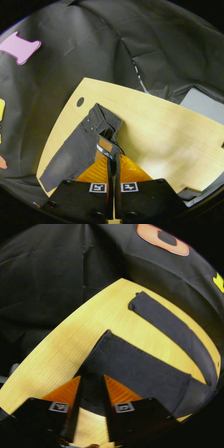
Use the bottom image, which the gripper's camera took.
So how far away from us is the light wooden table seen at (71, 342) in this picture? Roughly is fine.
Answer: approximately 19 cm
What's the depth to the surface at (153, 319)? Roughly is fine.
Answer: approximately 30 cm
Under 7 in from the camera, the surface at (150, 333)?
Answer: nope
